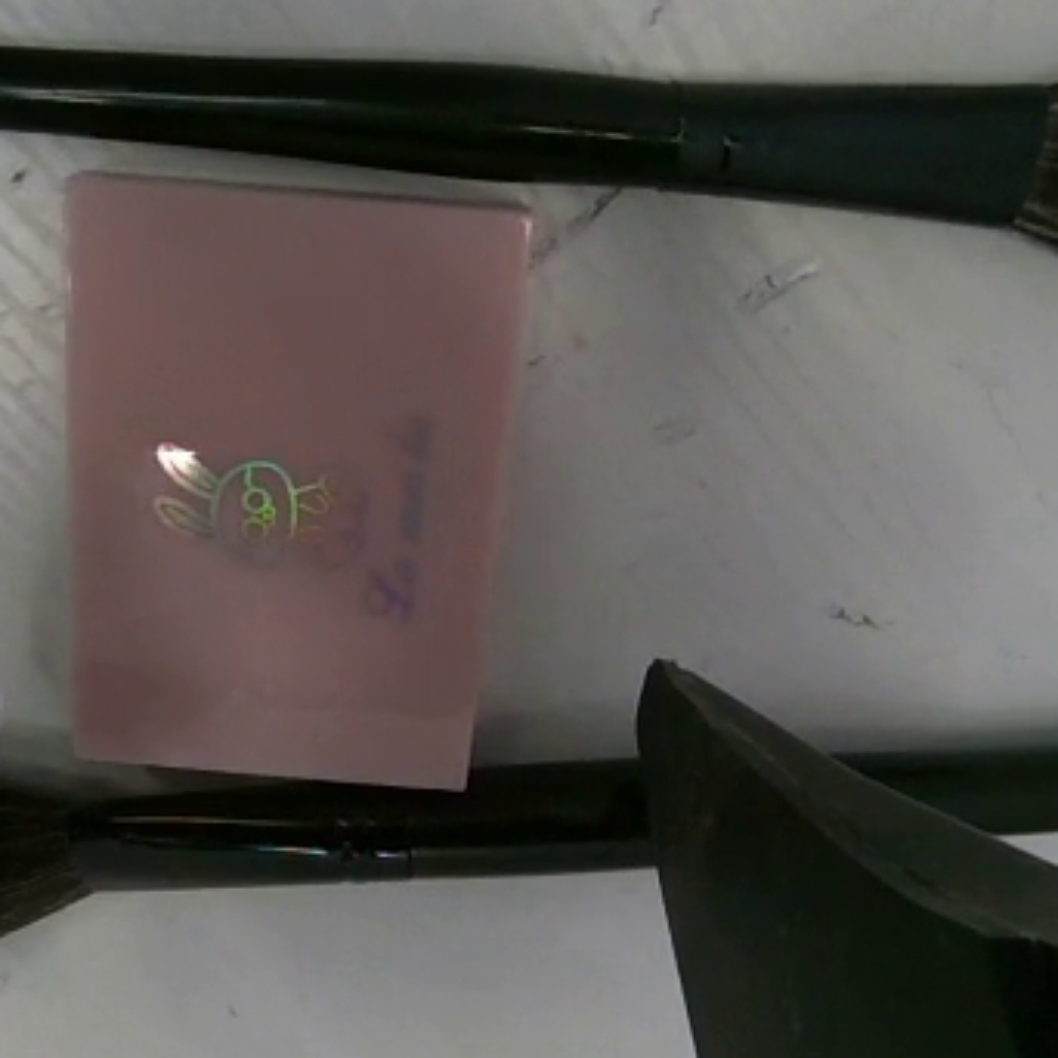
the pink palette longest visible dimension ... 2.9 in
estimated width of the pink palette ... 2.0 in
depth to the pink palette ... 5.5 in
